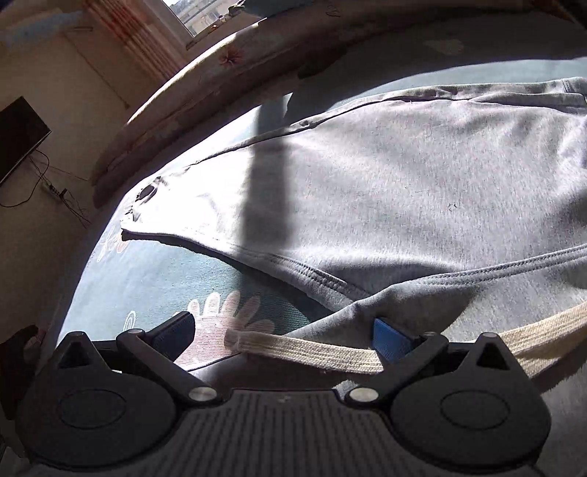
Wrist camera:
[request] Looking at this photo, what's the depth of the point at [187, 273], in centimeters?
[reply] Around 29.9 centimeters.
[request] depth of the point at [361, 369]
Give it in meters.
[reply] Around 0.119 meters.
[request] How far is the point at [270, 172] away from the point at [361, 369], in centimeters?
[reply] Around 26.5 centimeters.
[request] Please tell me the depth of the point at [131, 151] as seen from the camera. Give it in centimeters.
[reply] Around 96.6 centimeters.
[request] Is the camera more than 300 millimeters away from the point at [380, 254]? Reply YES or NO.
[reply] NO.
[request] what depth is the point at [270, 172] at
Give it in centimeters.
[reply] Around 32.8 centimeters.
